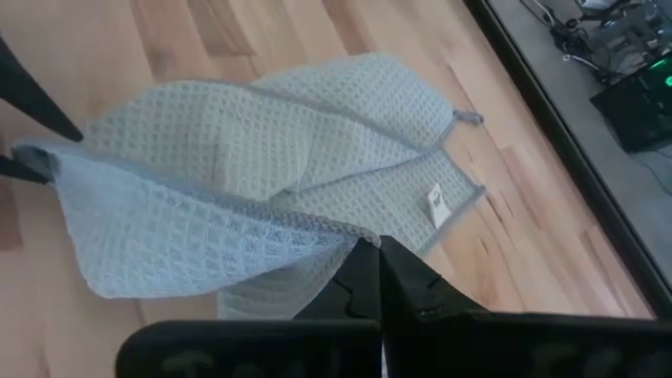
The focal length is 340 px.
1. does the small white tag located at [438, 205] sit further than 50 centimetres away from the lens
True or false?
false
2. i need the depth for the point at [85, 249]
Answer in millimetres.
158
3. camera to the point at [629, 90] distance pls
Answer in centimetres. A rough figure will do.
218
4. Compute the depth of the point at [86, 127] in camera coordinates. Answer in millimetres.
213
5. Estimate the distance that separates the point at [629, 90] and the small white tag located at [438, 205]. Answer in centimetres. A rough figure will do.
269
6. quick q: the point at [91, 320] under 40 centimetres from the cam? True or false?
true
